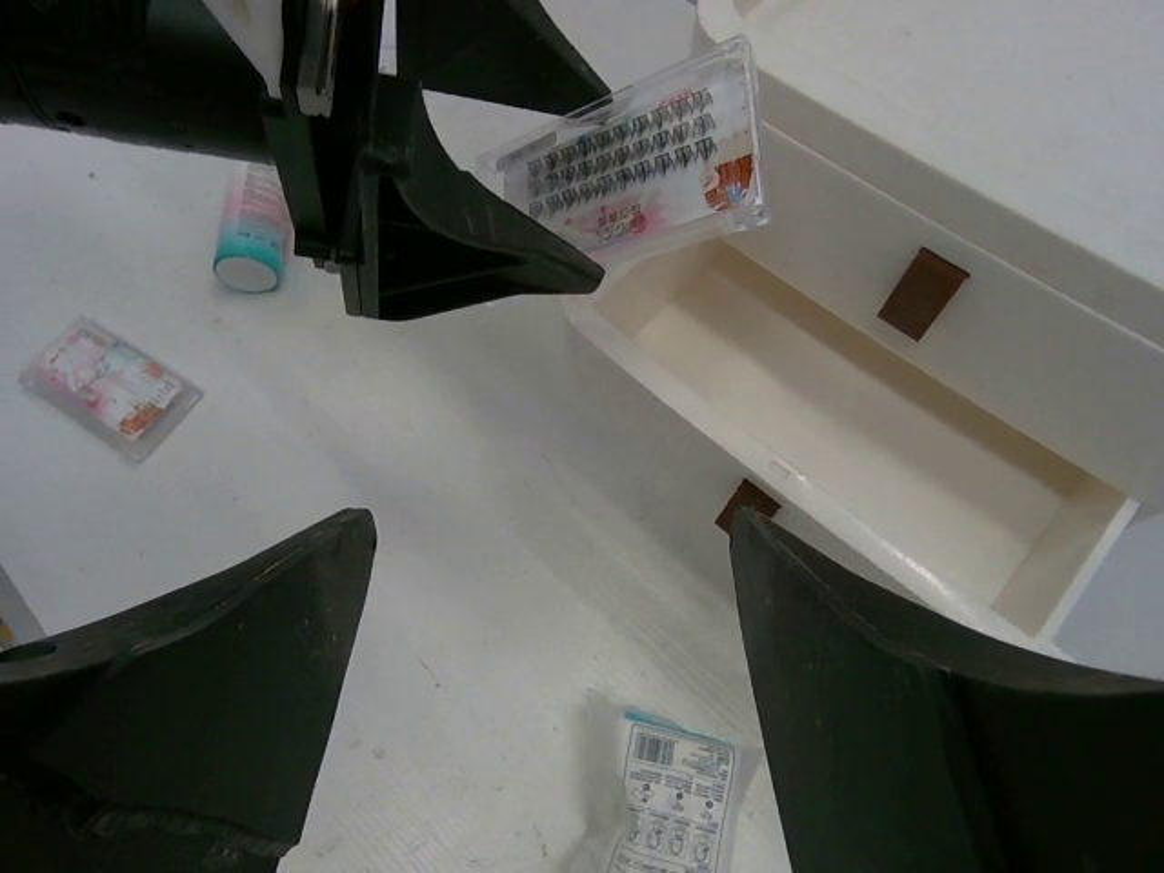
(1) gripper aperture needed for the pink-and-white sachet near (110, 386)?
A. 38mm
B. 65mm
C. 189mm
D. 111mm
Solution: B
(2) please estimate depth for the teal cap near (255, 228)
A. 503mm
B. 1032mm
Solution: A
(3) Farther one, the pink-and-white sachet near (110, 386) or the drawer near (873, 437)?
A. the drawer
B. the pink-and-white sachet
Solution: B
